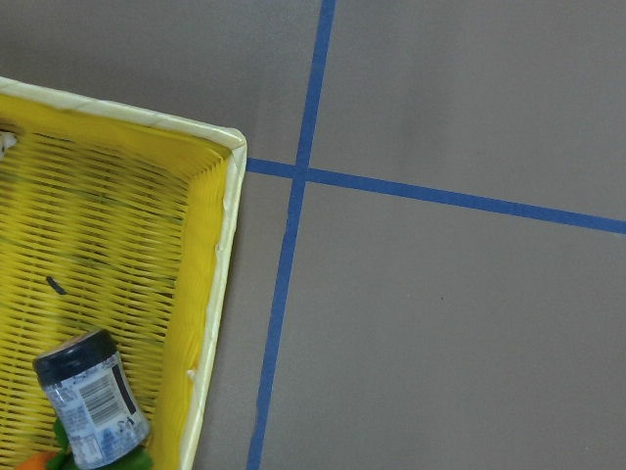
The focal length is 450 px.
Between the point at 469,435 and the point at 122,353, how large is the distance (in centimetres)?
27.7

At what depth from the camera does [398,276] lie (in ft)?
1.148

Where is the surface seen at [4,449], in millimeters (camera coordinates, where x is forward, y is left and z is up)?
(319, 220, -154)

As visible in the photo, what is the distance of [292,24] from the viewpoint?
32.8cm

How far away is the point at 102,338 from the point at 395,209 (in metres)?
0.224

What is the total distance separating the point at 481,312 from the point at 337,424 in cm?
14.4

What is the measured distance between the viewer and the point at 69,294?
31.9 cm

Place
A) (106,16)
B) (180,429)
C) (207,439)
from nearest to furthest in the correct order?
(180,429) < (106,16) < (207,439)

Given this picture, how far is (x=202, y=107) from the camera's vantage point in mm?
326

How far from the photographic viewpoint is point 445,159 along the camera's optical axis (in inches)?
13.66

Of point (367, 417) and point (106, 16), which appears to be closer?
point (106, 16)

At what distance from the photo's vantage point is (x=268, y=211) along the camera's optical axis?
1.101ft

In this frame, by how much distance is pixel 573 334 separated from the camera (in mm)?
368

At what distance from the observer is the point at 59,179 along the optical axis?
1.022ft

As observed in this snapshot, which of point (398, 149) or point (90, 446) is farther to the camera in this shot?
point (398, 149)

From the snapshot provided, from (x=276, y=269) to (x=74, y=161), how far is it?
160 millimetres

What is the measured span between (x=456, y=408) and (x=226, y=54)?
1.068ft

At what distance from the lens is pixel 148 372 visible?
324 millimetres

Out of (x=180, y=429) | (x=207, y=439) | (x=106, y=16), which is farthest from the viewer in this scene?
(x=207, y=439)

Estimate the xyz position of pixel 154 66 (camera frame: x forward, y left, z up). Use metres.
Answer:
(0.321, 0.113, 0.119)

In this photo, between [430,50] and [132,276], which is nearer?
[132,276]

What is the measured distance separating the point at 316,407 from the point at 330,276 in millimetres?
104

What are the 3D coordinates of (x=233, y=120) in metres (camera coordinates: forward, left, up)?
(0.329, 0.058, 0.082)
